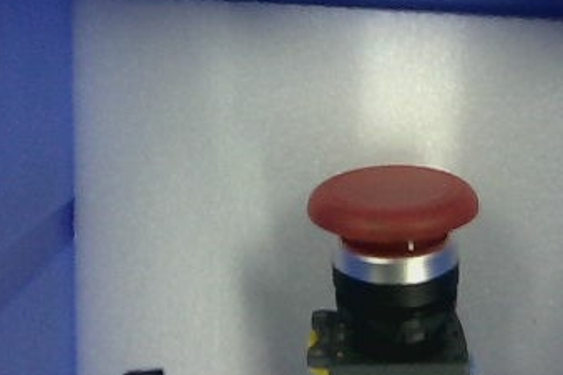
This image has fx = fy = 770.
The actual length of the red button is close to 4cm.
